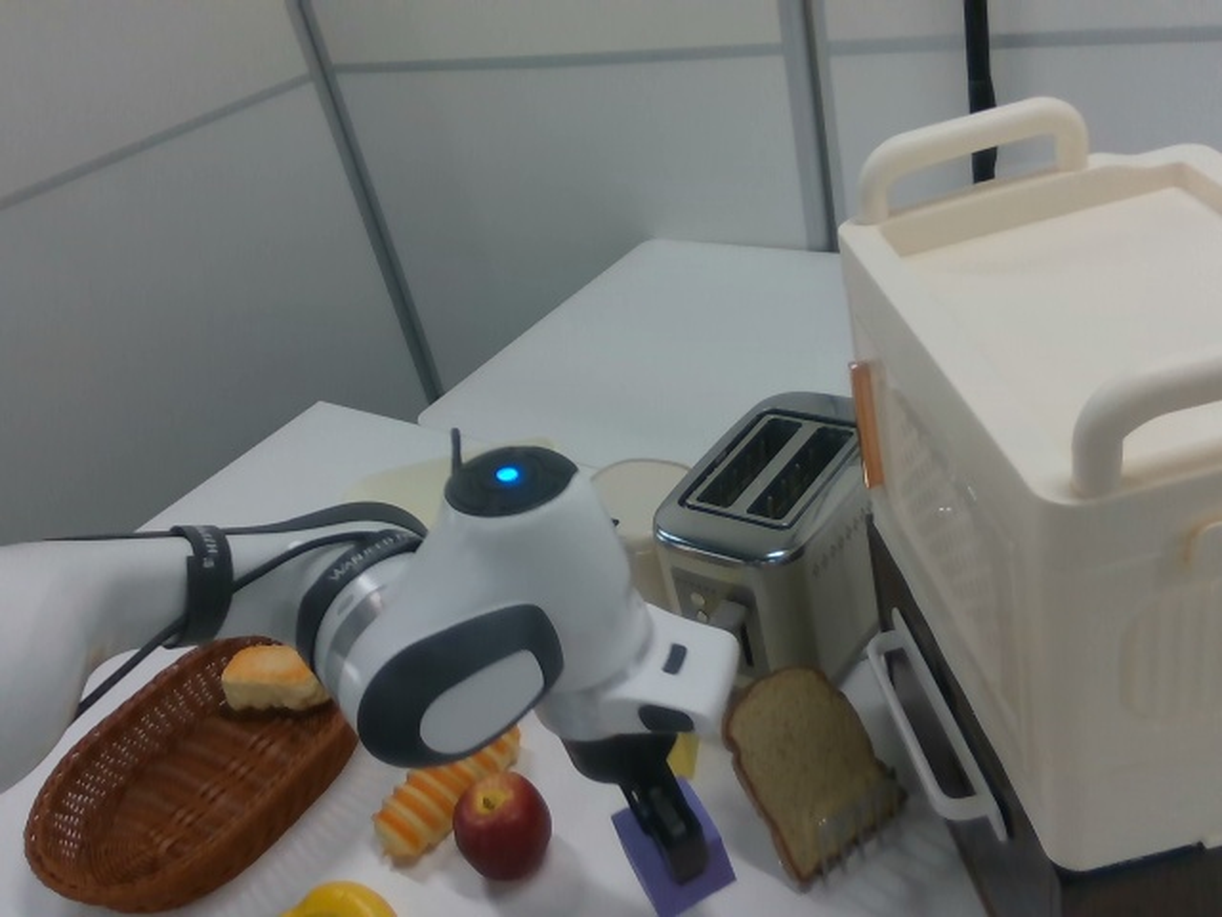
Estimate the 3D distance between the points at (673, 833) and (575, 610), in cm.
18.8
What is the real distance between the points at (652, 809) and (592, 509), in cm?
23.1
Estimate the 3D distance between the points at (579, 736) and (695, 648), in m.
0.086
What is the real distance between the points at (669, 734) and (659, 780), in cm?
3.1
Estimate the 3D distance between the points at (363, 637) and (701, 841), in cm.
27.5
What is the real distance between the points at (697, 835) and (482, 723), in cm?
20.0
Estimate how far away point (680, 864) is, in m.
0.739
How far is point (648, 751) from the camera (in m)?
0.710
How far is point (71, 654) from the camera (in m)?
0.493
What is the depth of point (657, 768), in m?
0.722
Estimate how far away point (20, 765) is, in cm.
47.5
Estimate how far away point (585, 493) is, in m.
0.609
